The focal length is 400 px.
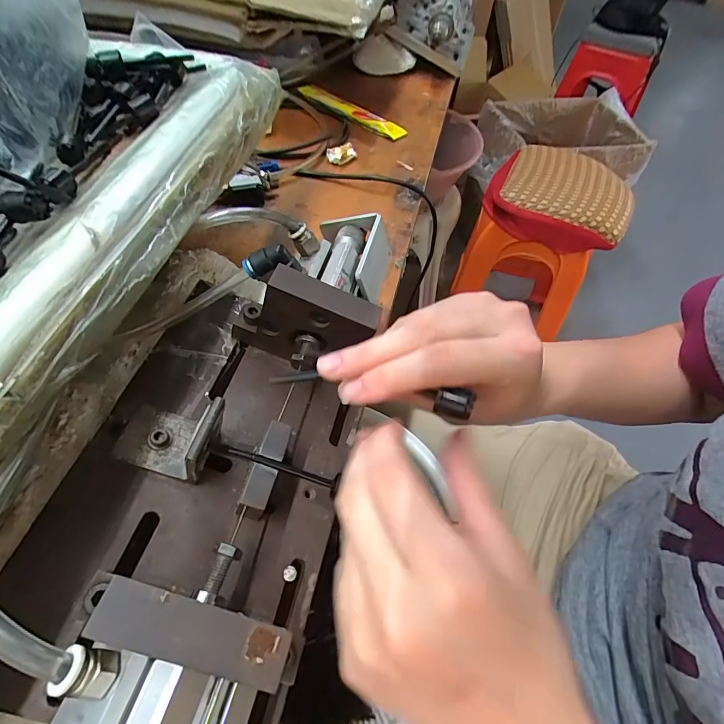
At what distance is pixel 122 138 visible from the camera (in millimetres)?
270

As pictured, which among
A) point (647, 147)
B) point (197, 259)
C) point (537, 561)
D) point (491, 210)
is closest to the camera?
point (197, 259)

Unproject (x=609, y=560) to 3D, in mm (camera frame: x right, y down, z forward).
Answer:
(188, 151, 305)

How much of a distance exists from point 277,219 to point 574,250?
0.879 meters

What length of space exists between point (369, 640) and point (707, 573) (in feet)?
0.552

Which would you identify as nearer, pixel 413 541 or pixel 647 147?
pixel 413 541

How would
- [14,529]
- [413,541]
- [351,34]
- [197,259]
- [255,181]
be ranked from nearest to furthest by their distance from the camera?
[413,541], [14,529], [197,259], [255,181], [351,34]

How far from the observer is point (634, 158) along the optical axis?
117.2 centimetres

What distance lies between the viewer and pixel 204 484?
0.772 ft

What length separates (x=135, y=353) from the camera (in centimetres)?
27.6

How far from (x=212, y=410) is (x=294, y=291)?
0.269ft

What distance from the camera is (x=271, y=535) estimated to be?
0.234 metres

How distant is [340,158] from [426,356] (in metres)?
0.446

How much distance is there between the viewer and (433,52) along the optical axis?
2.452ft

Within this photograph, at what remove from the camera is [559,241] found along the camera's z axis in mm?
921

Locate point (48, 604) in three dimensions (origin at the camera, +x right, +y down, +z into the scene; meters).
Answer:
(-0.150, 0.116, 0.192)

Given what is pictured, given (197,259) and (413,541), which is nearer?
(413,541)

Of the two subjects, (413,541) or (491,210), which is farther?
(491,210)

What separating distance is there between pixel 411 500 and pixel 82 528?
18.2 cm

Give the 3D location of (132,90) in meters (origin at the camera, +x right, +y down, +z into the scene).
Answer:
(-0.156, -0.185, 0.274)

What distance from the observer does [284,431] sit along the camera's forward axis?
0.235 m

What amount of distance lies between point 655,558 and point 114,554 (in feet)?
1.027

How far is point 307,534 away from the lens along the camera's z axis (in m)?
0.241
